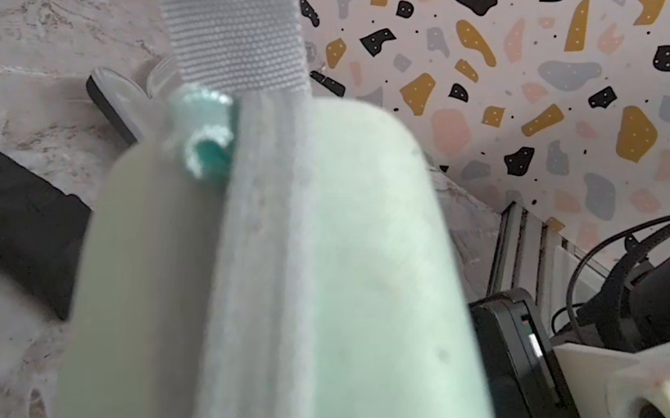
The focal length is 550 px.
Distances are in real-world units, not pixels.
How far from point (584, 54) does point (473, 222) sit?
220 millimetres

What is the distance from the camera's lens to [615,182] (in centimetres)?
70.6

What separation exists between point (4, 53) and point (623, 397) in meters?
0.520

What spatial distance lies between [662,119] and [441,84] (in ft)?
0.809

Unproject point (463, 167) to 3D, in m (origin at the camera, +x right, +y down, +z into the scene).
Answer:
(0.170, -0.056, 0.761)

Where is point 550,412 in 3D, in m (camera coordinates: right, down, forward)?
(0.080, 0.070, 0.225)

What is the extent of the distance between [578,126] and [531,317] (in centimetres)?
51.0

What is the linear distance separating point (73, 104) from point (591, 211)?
0.623 m

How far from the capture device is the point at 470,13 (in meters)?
0.659

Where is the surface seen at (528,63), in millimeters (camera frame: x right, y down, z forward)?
(229, -166, 666)

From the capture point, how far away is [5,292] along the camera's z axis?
0.349 metres

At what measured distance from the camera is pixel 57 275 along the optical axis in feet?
1.123

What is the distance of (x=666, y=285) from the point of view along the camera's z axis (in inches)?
10.33

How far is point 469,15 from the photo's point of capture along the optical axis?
66.0 centimetres

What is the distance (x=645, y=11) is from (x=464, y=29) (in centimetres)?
18.8

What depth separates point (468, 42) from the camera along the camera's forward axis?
0.675m

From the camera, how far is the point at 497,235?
2.252 ft

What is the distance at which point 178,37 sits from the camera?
0.072m
